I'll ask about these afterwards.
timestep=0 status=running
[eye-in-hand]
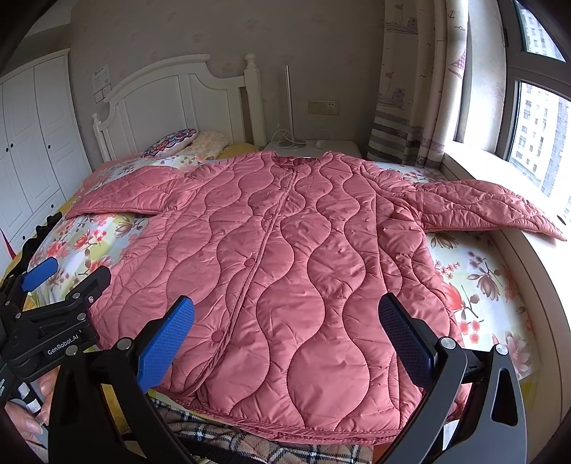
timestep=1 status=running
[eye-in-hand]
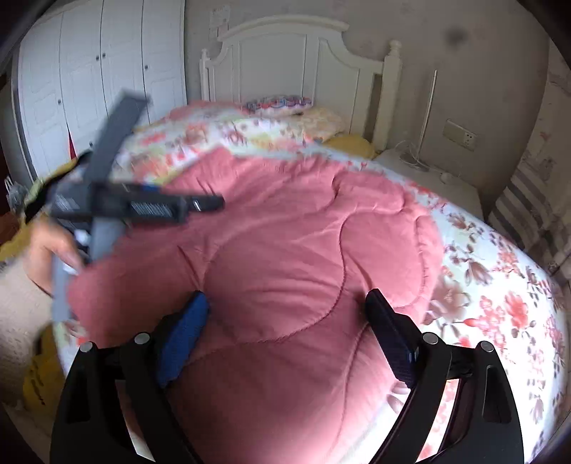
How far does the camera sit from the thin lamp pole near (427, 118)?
~716 mm
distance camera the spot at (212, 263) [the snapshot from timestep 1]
~126 mm
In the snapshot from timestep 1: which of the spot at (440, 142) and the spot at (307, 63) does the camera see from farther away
the spot at (307, 63)
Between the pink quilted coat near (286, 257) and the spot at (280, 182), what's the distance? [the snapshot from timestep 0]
~204 mm
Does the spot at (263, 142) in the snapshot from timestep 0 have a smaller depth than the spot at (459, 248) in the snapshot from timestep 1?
no
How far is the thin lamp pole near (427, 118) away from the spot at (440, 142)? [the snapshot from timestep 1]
~147 mm
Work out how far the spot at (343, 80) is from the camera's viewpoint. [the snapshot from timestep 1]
~879 mm
